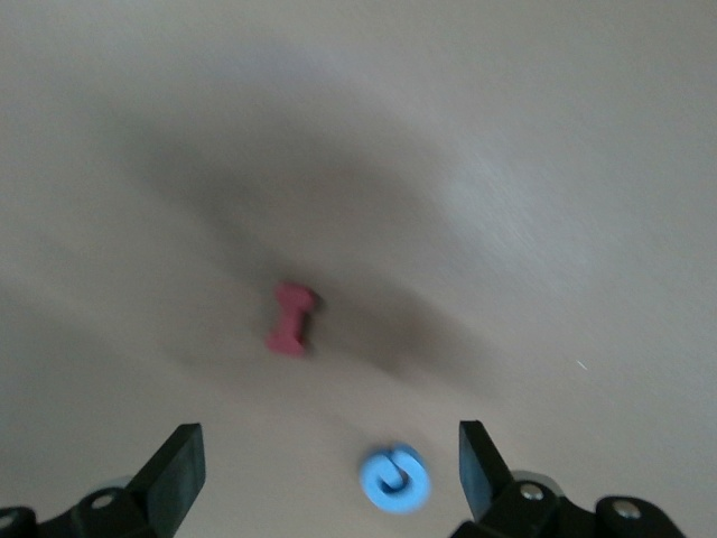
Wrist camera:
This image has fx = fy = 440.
For a straight-on approach to the bright blue letter, shift the end effector 2.7 centimetres to the right and 4.6 centimetres down.
The approach-axis offset between the TCP and the bright blue letter is 3.7 centimetres.
